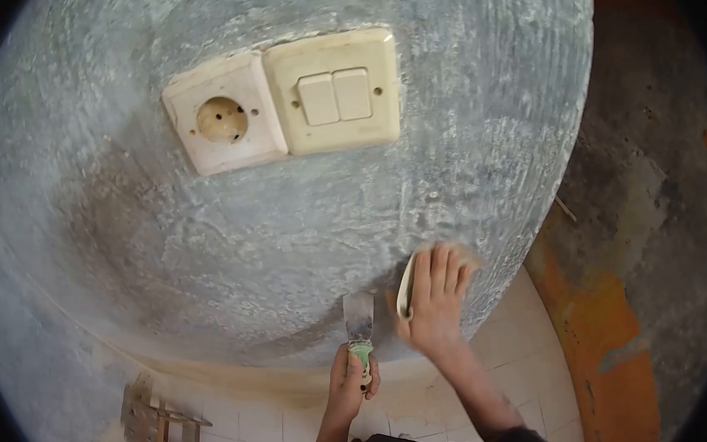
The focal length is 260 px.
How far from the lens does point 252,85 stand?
0.13 m

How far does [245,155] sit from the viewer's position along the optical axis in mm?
169

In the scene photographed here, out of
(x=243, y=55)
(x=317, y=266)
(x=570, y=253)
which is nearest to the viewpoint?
(x=243, y=55)

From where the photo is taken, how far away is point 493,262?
29.9 centimetres

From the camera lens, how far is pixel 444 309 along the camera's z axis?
0.30m

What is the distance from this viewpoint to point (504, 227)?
251mm

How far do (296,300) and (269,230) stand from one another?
14.1 cm

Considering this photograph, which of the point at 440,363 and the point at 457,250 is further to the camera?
the point at 440,363

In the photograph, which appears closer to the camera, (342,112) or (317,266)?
(342,112)

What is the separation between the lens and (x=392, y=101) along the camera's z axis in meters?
0.15

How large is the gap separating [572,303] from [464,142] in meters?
1.71

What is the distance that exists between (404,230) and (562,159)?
185mm

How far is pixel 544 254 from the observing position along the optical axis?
140.4 cm

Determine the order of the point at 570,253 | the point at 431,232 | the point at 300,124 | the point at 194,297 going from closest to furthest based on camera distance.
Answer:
the point at 300,124
the point at 431,232
the point at 194,297
the point at 570,253

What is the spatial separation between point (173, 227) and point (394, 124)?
243mm

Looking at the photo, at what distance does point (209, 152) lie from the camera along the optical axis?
0.16 meters

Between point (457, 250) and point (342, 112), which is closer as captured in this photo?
point (342, 112)

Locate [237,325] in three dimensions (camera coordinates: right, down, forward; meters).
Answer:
(-0.211, 0.190, 0.400)

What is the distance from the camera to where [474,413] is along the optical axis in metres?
0.29

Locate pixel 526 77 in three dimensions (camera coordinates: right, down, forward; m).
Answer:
(0.130, -0.108, 0.135)

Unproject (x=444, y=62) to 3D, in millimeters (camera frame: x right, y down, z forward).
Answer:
(60, -104, 137)

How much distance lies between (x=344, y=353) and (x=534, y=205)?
12.60 inches

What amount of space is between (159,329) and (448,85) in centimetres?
71.3
